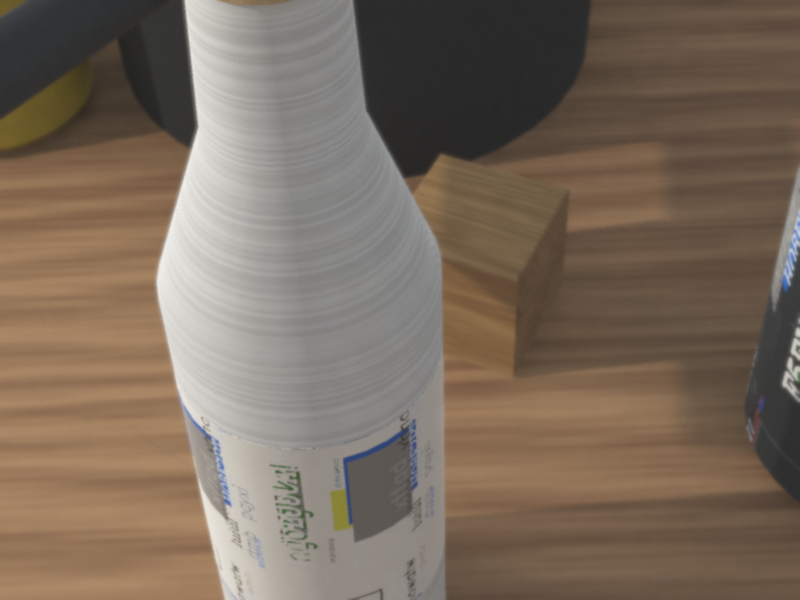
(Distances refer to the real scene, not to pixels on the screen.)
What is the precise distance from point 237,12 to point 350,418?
0.301 feet

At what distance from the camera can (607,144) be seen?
0.532m

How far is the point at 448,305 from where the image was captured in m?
0.442

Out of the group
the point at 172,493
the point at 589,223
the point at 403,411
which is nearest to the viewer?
the point at 403,411

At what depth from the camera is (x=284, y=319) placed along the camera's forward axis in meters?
0.268

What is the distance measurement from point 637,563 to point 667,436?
0.048m

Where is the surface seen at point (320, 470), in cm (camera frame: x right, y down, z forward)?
(-1.7, 3.6, 29.6)

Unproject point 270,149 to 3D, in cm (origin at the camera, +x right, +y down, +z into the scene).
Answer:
(-2.3, -2.7, 25.1)

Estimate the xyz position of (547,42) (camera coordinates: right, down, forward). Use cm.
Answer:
(5.4, -9.5, 51.5)

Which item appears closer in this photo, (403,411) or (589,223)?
(403,411)

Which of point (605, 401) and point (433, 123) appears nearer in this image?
point (605, 401)

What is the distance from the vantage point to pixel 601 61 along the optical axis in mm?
568

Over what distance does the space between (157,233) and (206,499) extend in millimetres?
194

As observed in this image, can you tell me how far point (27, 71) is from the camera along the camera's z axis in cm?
36.4

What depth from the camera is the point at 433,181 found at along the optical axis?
453 millimetres

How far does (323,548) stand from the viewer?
31.7cm

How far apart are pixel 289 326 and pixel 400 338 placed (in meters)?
0.024

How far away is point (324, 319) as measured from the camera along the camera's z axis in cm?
26.9

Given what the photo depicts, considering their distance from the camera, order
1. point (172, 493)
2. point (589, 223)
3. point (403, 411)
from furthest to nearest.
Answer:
1. point (589, 223)
2. point (172, 493)
3. point (403, 411)

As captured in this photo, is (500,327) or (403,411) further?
(500,327)

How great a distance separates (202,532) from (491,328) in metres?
0.109

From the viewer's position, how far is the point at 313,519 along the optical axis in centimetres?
30.9

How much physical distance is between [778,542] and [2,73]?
252 mm
